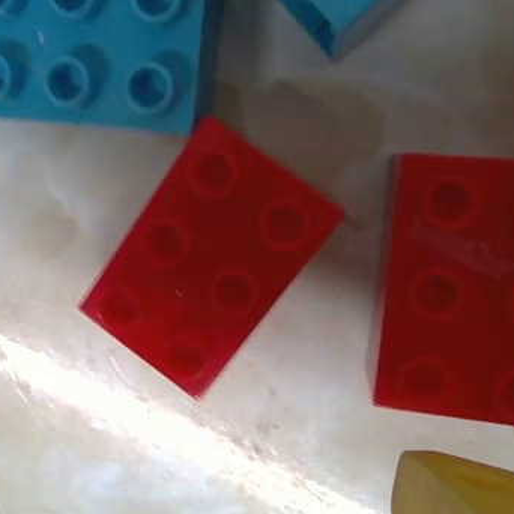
Hauling the red lego at pixel (230, 224) over to the blue lego at pixel (57, 39), which side of the red lego at pixel (230, 224) is the trailing side, right or left?
=> right
Panning which way, left or right, would be a mistake if you want the blue lego at pixel (57, 39) centred in the shot?
=> right
